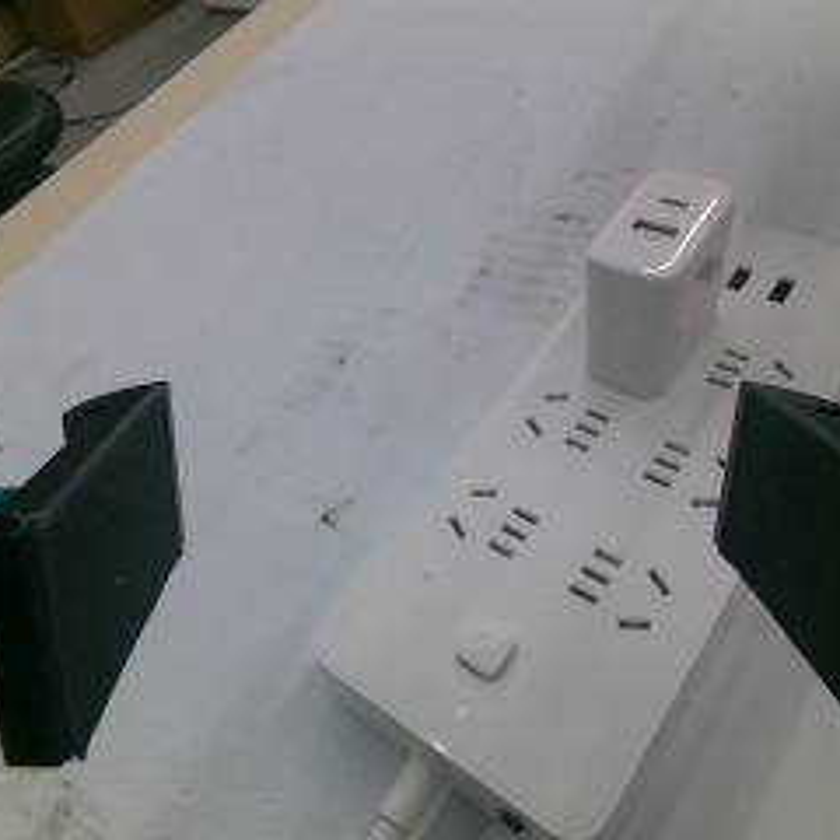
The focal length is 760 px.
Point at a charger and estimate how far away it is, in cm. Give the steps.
Position in the image: (659, 285)
Endpoints: (626, 395), (675, 176)
Apparent span = sqrt((675 - 626)^2 + (395 - 176)^2) = 224 px
Real span ≈ 6.6 cm
Distance from the camera = focal length * real span / apparent span = 760 * 6.6 / 224 = 22.4 cm
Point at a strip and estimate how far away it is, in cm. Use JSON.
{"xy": [586, 526], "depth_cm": 21.1}
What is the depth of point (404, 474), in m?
0.270
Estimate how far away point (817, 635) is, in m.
0.088
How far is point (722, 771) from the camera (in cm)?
19.2
